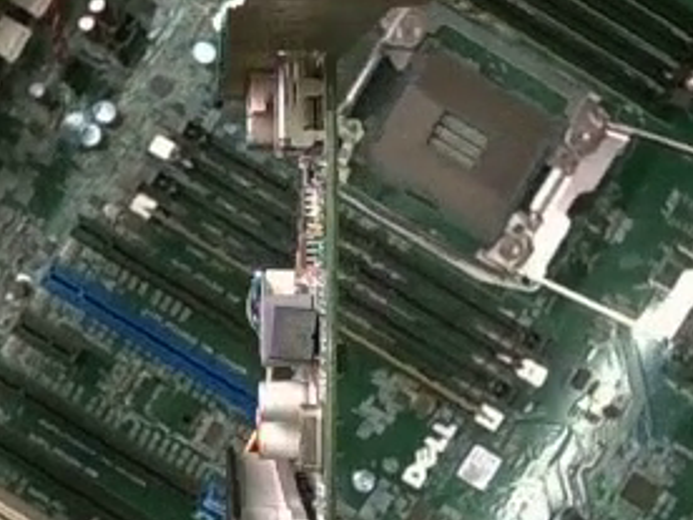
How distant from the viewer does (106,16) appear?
348mm

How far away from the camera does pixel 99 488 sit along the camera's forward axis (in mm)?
345

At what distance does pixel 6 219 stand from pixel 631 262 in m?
0.224

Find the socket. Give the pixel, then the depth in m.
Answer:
(463,129), 0.360 m

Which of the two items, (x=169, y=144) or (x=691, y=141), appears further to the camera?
(x=691, y=141)

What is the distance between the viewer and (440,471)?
359 mm

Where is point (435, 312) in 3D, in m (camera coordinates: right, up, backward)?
(0.031, -0.019, -0.356)

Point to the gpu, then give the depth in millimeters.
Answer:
[282,428], 151 millimeters

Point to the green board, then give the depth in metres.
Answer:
[48,254], 0.347 metres

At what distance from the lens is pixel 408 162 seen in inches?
14.05

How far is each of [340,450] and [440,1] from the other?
0.164 metres

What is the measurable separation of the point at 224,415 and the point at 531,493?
4.45 inches

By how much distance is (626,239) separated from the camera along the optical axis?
36.6cm

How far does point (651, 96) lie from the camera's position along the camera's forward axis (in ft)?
1.188

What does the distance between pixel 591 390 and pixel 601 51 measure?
0.395ft

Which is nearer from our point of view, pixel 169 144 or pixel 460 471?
pixel 169 144

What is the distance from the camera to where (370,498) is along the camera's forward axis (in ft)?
1.170

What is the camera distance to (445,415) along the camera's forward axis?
1.177ft

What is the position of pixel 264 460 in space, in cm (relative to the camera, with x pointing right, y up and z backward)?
(-1.3, -3.2, -15.5)
